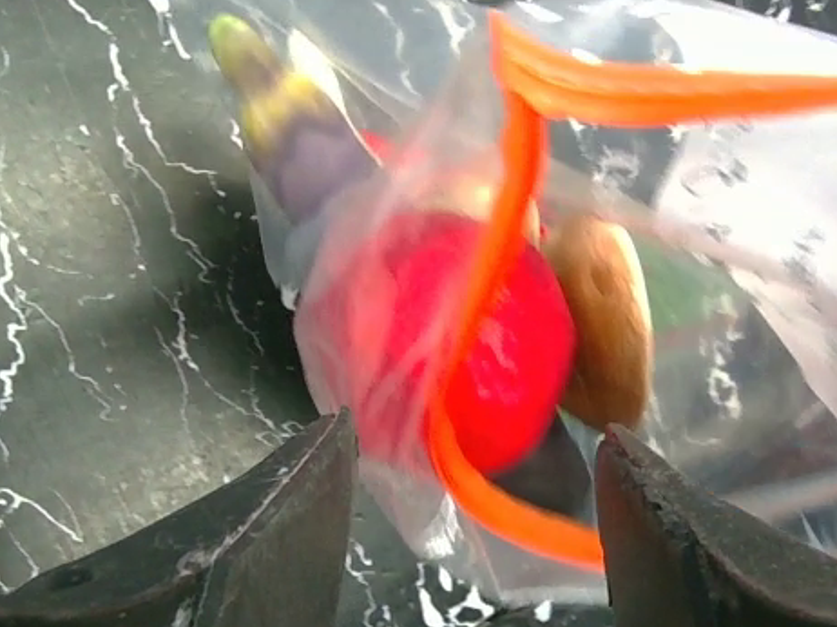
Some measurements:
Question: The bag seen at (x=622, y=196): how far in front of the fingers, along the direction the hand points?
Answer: Roughly 3.7 centimeters.

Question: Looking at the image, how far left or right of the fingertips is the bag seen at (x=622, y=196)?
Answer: 2.9 centimeters right.

